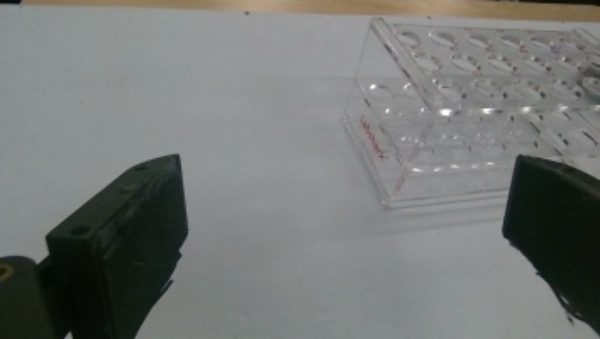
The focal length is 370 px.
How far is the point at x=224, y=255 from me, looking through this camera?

It's roughly 17.5 centimeters from the lens.

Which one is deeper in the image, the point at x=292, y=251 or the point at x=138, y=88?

The point at x=138, y=88 is deeper.

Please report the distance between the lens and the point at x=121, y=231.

6.7 centimeters from the camera.

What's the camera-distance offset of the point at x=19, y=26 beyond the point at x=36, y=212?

Roughly 10.0 centimeters.

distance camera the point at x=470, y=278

Estimated at 18.5 centimeters.

